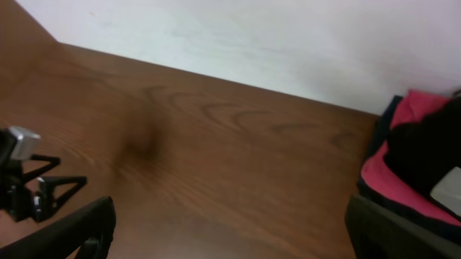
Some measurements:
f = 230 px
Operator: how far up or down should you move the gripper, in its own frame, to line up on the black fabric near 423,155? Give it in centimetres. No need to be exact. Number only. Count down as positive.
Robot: 10
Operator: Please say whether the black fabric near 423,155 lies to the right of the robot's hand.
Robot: Yes
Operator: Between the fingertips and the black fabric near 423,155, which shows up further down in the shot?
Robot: The fingertips
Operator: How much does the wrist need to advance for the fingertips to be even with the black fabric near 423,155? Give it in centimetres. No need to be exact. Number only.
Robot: 22
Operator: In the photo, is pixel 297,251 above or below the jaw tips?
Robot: Below
